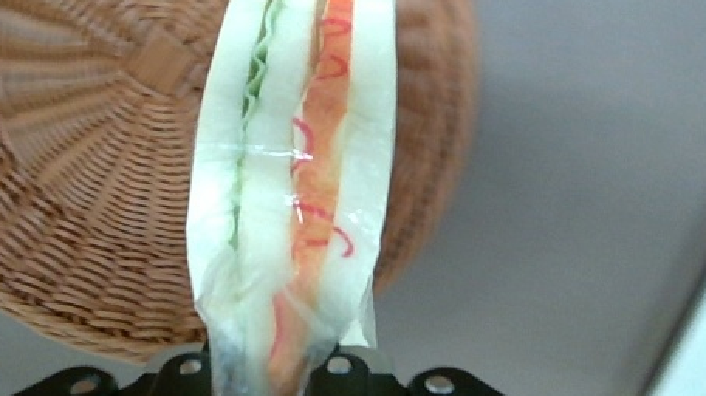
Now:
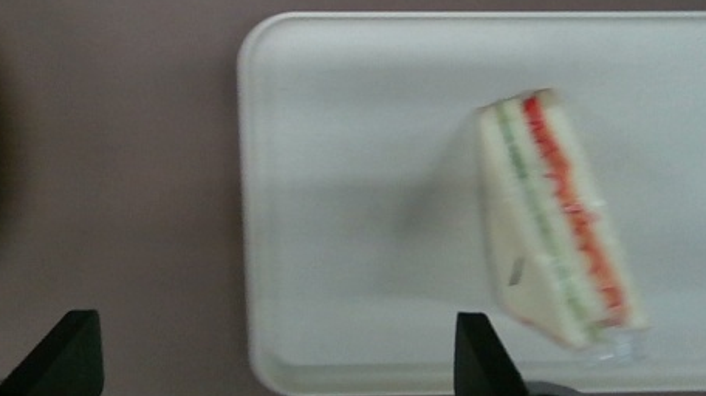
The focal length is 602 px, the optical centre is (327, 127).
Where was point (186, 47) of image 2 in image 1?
[700, 131]
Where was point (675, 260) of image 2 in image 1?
out of view
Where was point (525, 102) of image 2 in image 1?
out of view
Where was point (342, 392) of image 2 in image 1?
out of view
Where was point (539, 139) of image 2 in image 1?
out of view
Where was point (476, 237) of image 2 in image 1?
out of view
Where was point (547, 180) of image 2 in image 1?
out of view
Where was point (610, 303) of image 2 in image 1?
out of view
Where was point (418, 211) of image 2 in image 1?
out of view
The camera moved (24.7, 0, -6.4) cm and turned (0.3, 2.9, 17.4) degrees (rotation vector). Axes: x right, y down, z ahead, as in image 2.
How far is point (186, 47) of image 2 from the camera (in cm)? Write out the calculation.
Same point in image 1: (700, 131)
Lens distortion: small
With the camera's turn undone = (700, 131) rotated by (-0.3, -2.9, -17.4) degrees = (645, 30)
Parallax in x = 645 − 186 = 459 px
Pixels from centre = 645 − 327 = 318 px
Depth = (focal length × move right − pixels from centre × move ahead) / parallax = (602 × 24.7 − 318 × (-6.4)) / 459 = (14869.4 − (-2035.2)) / 459 = 16904.6 / 459 = 36.8 cm
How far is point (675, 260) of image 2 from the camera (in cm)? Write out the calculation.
Same point in image 1: out of view, so can't triangulate
Depth ≈ 40.3 cm
